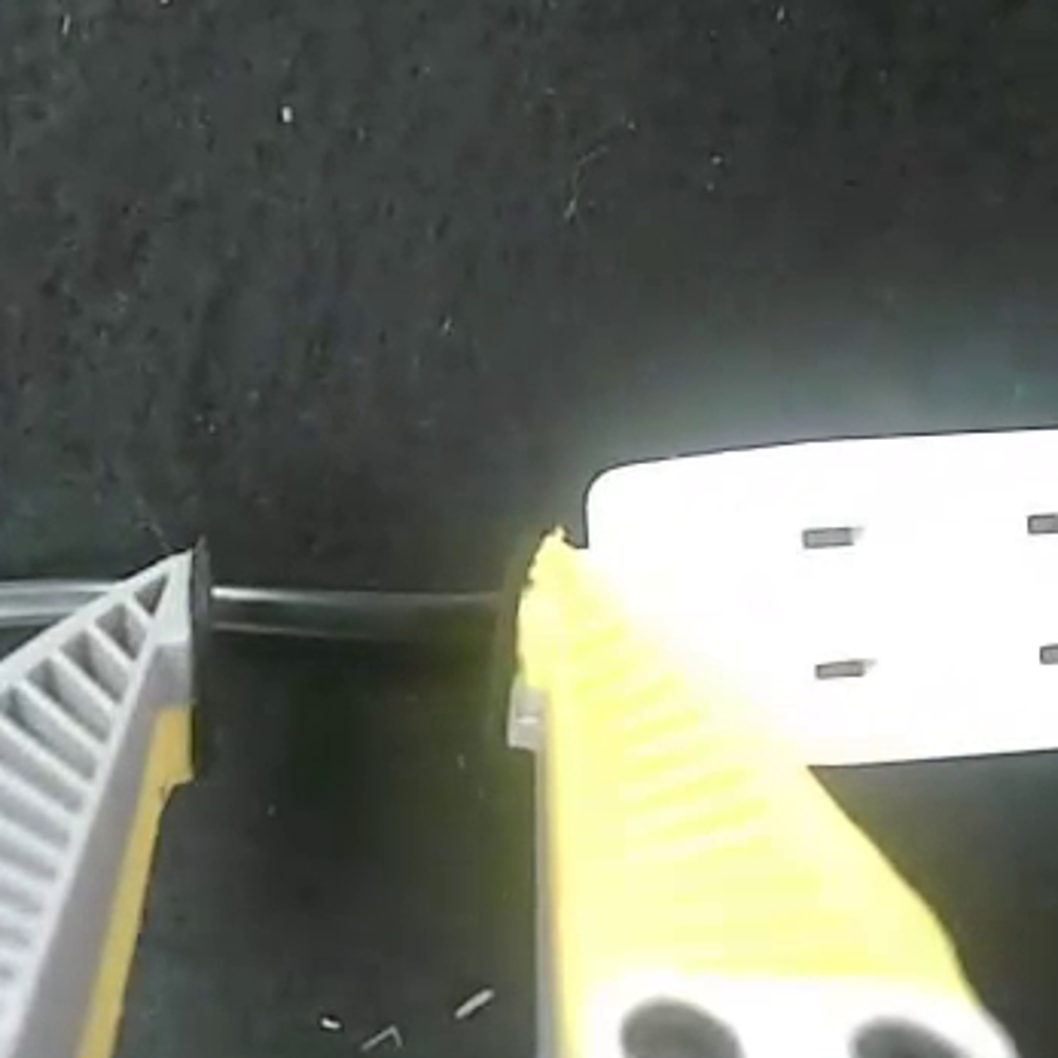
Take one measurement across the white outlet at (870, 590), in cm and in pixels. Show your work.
True span: about 2.9 cm
Edges: (859, 439), (884, 761)
Span in the image = sqrt((884 - 859)^2 + (761 - 439)^2) = 323 px
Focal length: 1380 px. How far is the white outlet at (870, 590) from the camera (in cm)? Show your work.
Distance from the camera = focal length * true span / span in the image = 1380 * 2.9 / 323 = 12.4 cm
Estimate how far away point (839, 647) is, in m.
0.126
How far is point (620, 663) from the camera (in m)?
0.111
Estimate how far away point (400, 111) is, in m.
0.149
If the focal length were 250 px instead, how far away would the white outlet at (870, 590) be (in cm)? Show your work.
Distance from the camera = focal length * true span / span in the image = 250 * 2.9 / 323 = 2.2 cm
